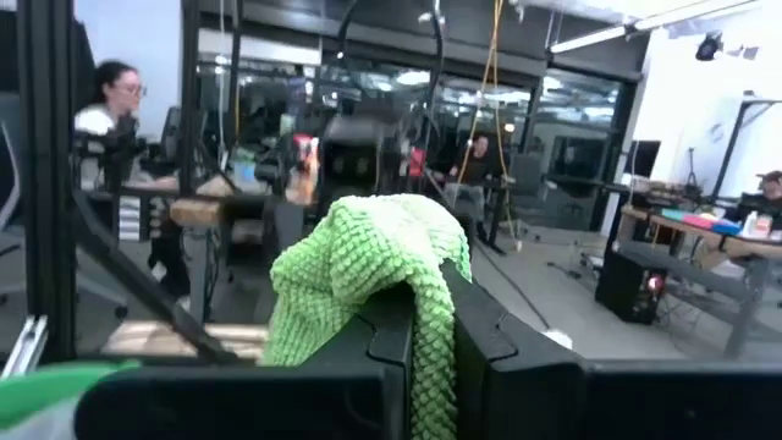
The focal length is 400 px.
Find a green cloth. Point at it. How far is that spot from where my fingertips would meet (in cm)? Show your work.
Where the fingertips would meet: at (428, 284), depth ≈ 10.9 cm
Green cloth: at (58, 383), depth ≈ 33.3 cm
Forward = object depth − fingertip depth = 33.3 − 10.9 = 22.4 cm
Right of the fingertips ≈ -29.2 cm
Down from the fingertips ≈ 12.2 cm
Distance = √(forward² + right² + down²) = √(22.4² + (-29.2)² + 12.2²) = 38.8 cm
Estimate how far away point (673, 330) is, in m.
2.902
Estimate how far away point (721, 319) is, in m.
2.720
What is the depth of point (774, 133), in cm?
324.9
